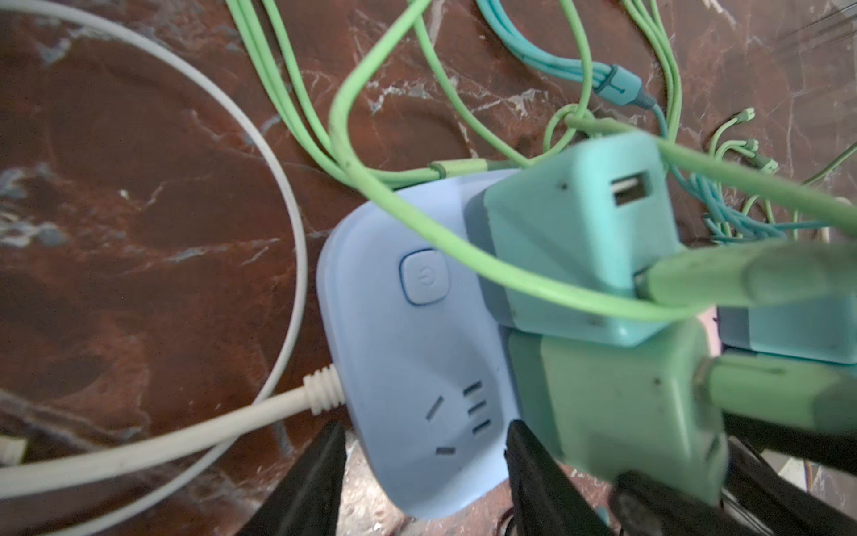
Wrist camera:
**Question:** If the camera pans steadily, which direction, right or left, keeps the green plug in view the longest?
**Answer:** right

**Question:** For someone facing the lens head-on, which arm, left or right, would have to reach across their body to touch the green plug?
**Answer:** right

